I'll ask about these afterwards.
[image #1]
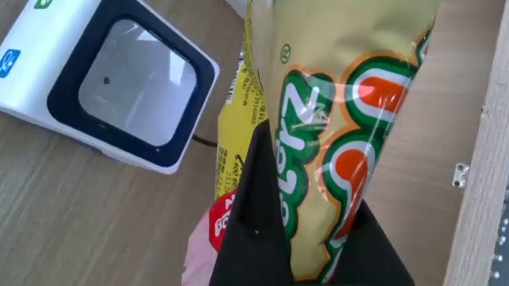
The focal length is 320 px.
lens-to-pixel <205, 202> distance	0.309 m
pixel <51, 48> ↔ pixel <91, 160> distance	0.094 m
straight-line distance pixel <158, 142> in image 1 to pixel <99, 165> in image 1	0.060 m
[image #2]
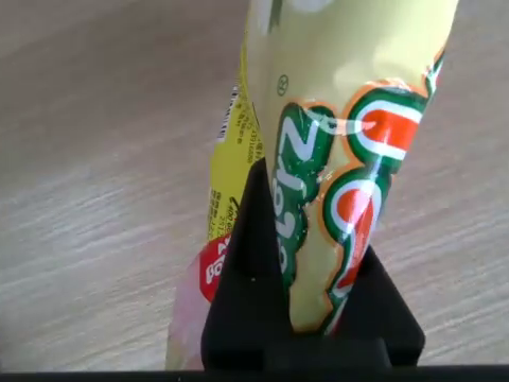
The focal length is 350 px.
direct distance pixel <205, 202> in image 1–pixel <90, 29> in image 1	0.185 m
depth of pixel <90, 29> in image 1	0.173 m
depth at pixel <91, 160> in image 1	0.233 m
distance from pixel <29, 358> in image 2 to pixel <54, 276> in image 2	0.053 m
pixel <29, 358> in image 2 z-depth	0.214 m
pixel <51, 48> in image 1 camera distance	0.164 m
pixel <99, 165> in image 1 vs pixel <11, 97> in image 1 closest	pixel <11, 97> in image 1
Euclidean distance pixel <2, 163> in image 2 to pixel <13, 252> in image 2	0.056 m
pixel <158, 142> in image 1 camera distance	0.212 m
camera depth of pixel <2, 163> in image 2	0.211 m
